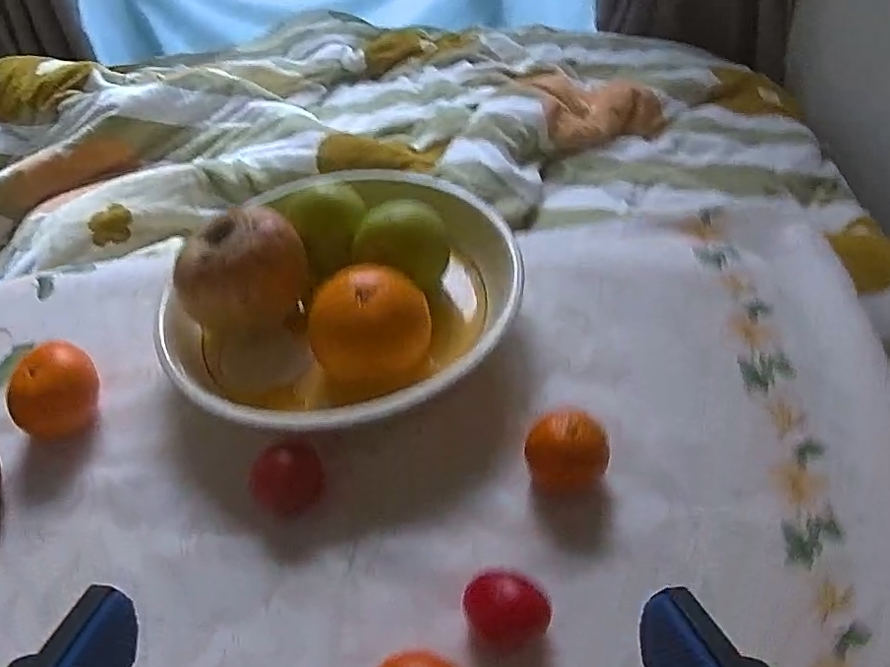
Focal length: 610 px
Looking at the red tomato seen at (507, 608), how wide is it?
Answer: about 3.0 cm
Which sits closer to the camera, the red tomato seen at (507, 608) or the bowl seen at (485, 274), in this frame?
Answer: the red tomato
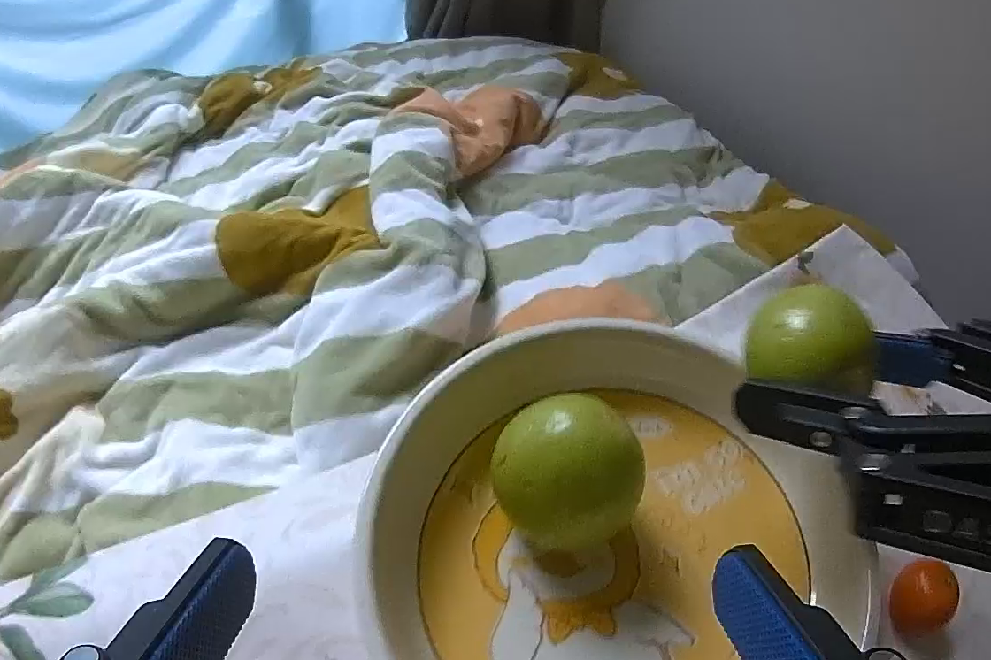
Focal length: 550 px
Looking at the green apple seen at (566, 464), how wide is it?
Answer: about 5.0 cm
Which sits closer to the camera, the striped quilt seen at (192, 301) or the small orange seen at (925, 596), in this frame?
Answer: the small orange
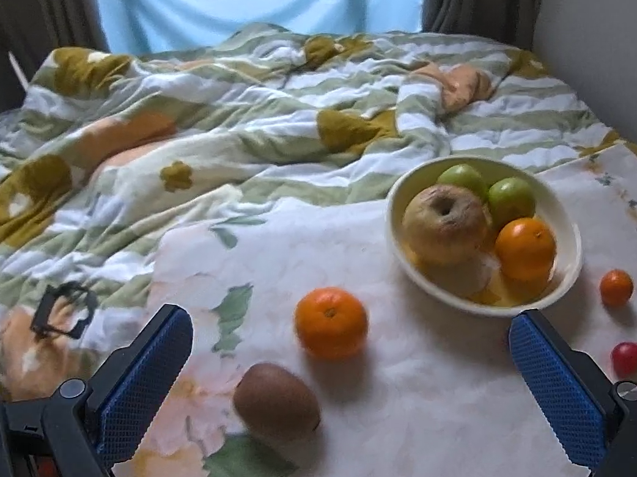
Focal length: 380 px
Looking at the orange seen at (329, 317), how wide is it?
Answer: about 5.3 cm
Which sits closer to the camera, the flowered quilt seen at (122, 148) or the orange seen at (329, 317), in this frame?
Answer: the orange
